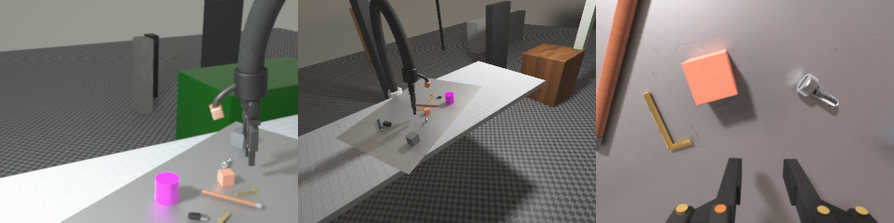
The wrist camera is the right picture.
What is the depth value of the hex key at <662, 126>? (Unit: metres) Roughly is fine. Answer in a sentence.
The hex key at <662, 126> sits about 0.15 m away.
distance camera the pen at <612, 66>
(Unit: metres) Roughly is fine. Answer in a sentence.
The camera is 0.13 m from the pen at <612, 66>.
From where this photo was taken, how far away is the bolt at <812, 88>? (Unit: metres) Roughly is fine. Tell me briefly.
0.14 m or so.
